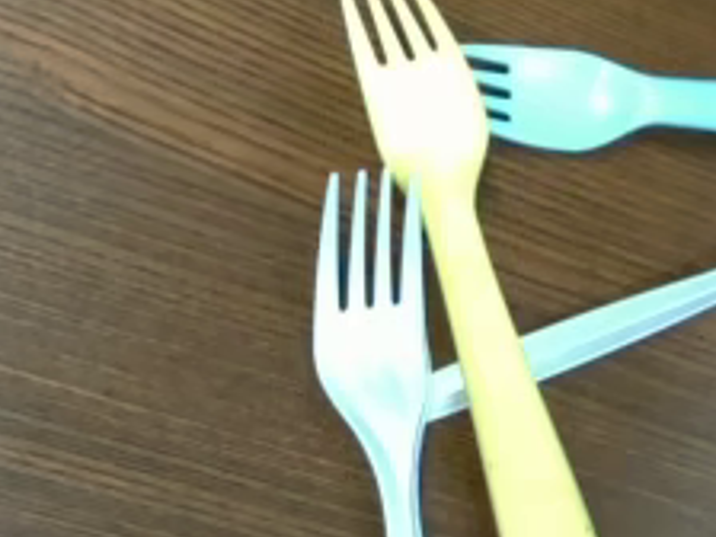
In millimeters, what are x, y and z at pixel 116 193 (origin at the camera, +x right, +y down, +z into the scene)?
(-54, -17, 229)

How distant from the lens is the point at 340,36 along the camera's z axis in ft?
0.811

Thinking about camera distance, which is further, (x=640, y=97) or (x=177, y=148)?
(x=640, y=97)

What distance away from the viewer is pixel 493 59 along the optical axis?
250 millimetres

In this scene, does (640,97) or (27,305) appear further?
(640,97)

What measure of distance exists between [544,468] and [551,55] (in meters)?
0.098

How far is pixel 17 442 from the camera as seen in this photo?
0.711 ft

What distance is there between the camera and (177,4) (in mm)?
238

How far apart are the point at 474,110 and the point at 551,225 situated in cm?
4.0

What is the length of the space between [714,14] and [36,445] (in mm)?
201

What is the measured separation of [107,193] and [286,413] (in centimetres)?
6.3

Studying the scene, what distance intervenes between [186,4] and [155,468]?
0.346ft

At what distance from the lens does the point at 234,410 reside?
0.229 m

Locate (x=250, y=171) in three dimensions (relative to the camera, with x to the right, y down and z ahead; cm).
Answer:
(-2.5, -2.3, 23.7)

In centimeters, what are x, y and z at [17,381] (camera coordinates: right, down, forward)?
(-7.2, 2.4, 21.8)

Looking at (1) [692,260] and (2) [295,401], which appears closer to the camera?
(2) [295,401]

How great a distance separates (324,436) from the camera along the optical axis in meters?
0.233

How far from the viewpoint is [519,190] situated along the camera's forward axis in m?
0.253

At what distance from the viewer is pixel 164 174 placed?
0.232 metres

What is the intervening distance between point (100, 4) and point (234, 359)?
86 mm

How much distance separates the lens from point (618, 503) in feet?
0.818
